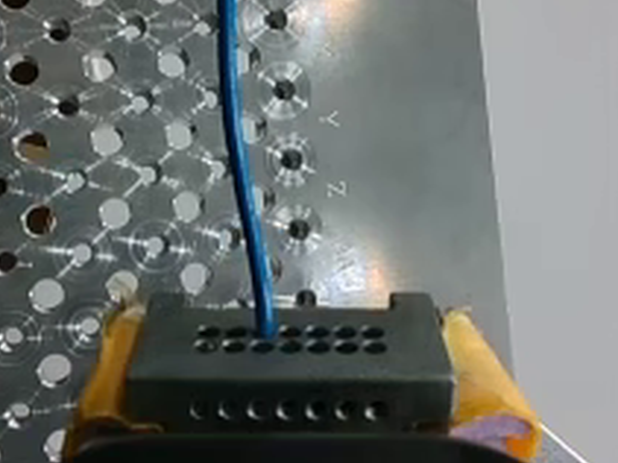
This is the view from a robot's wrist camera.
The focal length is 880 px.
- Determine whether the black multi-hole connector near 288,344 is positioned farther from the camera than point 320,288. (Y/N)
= N
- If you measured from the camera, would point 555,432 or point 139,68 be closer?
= point 139,68
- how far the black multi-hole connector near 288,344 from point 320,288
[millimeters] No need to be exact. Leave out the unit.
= 136
